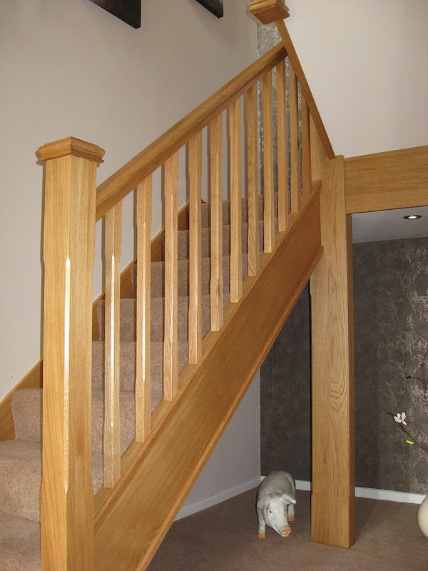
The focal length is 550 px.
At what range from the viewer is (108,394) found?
142 cm

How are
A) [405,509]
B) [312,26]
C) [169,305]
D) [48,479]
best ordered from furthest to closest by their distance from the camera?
1. [405,509]
2. [312,26]
3. [169,305]
4. [48,479]

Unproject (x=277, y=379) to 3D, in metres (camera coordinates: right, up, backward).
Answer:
(0.46, -0.68, -4.03)

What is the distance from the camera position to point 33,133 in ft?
8.16

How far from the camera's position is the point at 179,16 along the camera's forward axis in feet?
11.8

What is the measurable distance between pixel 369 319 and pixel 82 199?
2815 millimetres

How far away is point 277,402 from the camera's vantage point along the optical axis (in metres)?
4.04

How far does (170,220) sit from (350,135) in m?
1.80

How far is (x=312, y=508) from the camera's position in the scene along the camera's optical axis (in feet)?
9.14

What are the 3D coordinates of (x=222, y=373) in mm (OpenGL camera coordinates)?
(28, -300, -1886)

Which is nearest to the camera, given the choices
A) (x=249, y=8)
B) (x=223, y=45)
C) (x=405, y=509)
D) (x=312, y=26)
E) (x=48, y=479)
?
(x=48, y=479)

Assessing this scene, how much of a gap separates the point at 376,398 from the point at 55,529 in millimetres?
2815

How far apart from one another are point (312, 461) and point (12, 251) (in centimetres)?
177

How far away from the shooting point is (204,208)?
3410 mm

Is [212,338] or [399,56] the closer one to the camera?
[212,338]

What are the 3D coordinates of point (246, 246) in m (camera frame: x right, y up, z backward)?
(0.17, 0.20, -2.86)

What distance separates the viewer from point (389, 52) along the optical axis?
2695 millimetres

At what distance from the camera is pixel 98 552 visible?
4.48 ft

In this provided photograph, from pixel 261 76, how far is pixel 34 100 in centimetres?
104

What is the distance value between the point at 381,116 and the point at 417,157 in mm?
458

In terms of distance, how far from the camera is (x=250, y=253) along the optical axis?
2121 millimetres
